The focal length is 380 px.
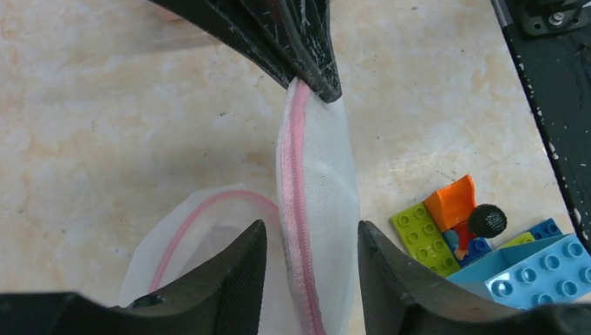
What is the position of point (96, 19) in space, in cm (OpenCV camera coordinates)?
(-21.7, -16.1, 42.3)

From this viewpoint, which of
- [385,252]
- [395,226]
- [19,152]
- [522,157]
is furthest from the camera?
[19,152]

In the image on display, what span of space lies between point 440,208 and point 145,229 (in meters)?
0.26

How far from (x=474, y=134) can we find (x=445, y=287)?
1.035 ft

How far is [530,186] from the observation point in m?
0.34

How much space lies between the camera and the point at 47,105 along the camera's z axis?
1.281ft

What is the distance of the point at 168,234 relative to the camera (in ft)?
1.11

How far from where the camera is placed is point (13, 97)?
15.56 inches

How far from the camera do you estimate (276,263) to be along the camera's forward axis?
0.33 m

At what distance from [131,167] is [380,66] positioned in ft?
0.87

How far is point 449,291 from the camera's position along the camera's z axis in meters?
0.08

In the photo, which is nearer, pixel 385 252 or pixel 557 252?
pixel 385 252

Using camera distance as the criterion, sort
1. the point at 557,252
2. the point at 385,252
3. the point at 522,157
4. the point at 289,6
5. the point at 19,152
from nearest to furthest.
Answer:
the point at 385,252 < the point at 289,6 < the point at 557,252 < the point at 522,157 < the point at 19,152

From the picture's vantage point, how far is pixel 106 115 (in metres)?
0.38

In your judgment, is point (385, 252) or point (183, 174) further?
point (183, 174)

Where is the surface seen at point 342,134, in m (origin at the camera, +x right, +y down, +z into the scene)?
(0.024, -0.016, 0.190)

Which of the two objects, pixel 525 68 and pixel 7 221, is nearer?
pixel 7 221

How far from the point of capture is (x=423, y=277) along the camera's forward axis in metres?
0.09

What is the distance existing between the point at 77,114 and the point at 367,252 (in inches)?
14.58

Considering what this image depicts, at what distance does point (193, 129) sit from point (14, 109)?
0.19 meters

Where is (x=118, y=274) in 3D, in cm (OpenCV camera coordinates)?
(-15.5, 9.4, 33.1)

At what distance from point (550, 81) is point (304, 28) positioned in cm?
34.2

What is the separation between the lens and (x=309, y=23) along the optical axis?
0.15m
